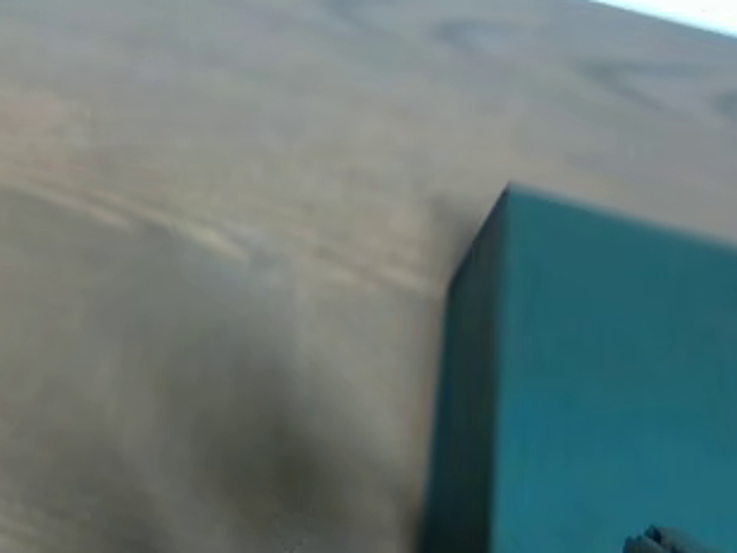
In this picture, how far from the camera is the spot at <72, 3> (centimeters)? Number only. 49.2
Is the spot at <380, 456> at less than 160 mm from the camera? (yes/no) no
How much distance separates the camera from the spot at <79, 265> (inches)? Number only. 14.5
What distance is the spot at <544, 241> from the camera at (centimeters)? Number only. 34.0
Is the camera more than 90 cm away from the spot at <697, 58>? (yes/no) no
